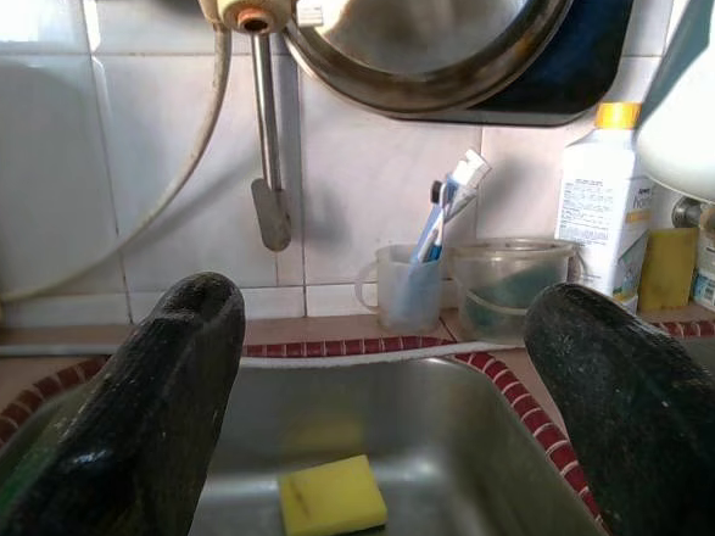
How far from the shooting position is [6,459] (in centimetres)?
35.7

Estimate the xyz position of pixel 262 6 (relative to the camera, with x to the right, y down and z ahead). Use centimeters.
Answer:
(-5.5, -15.0, 28.0)

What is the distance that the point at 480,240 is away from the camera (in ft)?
1.813

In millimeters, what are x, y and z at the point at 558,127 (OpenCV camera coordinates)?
(215, -151, 526)

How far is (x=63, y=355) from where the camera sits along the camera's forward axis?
46.4cm

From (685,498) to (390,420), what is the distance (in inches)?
18.08

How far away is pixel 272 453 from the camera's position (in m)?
0.502

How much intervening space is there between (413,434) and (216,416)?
0.450 m

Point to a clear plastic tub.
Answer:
(510, 286)

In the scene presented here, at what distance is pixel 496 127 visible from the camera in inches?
20.47

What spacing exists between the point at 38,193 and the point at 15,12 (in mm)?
161

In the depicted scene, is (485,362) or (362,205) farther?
(362,205)

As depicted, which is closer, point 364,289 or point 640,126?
point 640,126

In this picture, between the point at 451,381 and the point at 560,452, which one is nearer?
the point at 560,452

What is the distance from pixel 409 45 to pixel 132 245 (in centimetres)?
33.6

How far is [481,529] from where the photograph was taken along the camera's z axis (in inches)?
17.30

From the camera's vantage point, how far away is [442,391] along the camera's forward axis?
480 millimetres

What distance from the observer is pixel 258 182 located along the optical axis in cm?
43.7
